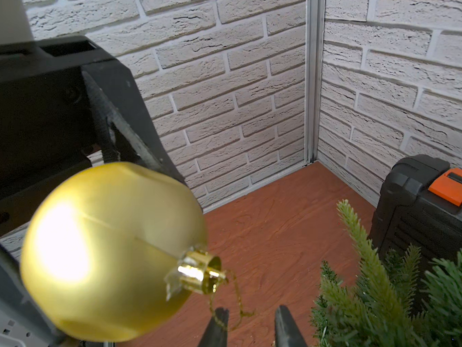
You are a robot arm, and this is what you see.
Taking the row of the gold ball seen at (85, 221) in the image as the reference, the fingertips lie below it.
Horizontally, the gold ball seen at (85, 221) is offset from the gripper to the left.
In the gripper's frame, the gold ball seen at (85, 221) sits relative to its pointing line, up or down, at 5.5 centimeters up.
